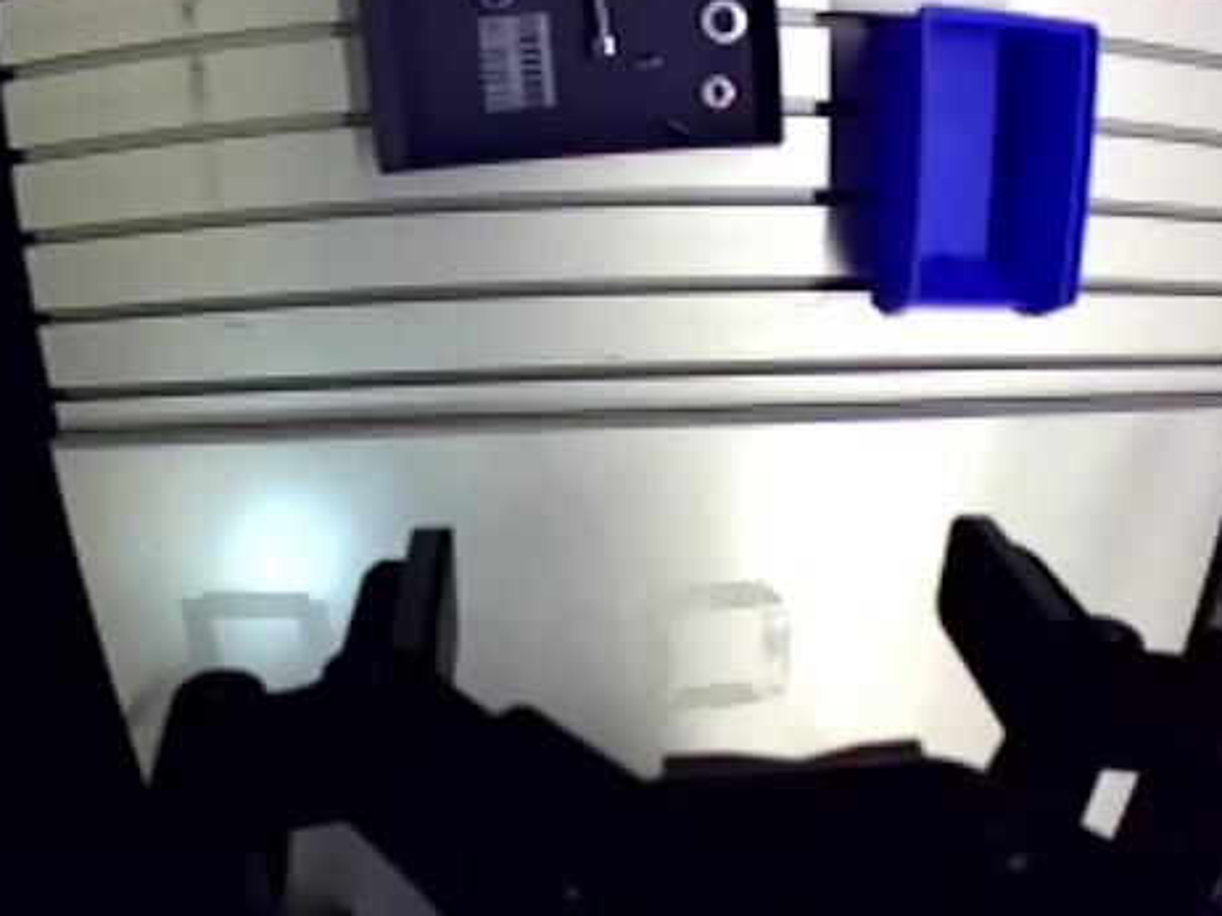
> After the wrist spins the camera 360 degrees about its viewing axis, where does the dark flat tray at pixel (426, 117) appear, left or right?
left
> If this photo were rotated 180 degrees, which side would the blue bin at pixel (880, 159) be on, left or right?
left
